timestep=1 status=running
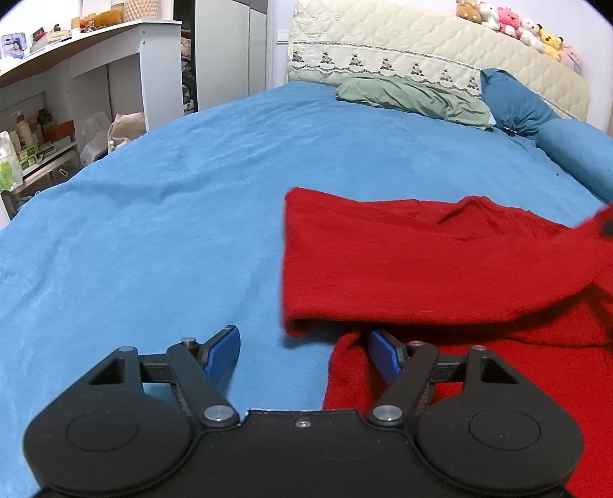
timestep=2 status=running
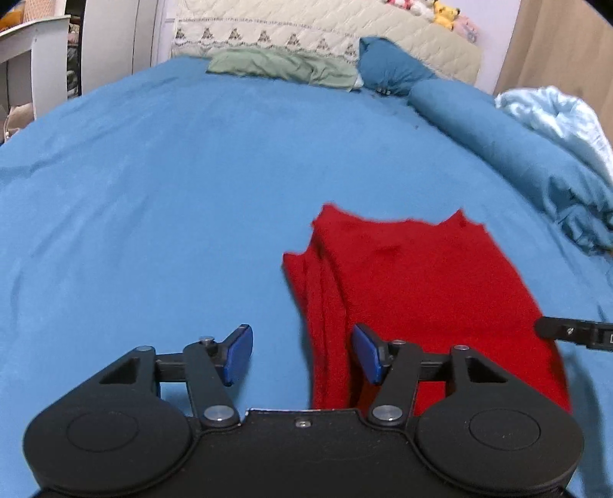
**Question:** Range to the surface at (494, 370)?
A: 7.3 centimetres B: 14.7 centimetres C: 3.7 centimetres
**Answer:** A

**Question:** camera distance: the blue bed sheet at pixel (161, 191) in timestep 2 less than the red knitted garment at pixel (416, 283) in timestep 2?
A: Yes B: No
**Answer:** B

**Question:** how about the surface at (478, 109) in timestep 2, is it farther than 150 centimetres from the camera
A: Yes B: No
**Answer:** B

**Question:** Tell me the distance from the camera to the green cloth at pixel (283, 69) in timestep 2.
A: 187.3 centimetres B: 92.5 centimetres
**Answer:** B

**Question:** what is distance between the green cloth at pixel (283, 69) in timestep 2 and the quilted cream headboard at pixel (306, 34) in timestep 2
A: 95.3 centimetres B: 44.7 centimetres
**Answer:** B

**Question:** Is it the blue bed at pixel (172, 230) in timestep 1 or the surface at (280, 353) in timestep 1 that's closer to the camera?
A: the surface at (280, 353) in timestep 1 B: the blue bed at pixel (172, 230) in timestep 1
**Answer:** A

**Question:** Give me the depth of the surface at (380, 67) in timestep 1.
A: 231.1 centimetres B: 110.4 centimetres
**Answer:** B

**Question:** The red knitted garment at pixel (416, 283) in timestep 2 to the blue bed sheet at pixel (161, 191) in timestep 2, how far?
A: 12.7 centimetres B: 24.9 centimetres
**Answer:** B

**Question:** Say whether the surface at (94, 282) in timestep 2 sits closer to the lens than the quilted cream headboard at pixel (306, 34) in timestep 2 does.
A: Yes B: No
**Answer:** A

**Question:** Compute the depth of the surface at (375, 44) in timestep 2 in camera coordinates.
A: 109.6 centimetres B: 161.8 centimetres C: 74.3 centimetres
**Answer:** A

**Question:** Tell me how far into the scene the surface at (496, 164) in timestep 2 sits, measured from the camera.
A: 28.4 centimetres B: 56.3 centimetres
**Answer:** B

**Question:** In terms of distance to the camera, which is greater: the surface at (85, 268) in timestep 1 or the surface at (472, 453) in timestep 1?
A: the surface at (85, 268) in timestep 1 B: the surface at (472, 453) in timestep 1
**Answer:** A

